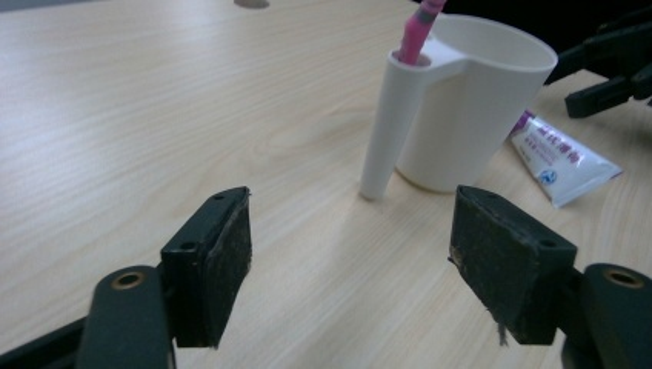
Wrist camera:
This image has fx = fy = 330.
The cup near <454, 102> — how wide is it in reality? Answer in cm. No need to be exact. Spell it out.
fourteen centimetres
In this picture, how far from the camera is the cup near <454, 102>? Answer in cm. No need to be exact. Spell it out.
nineteen centimetres
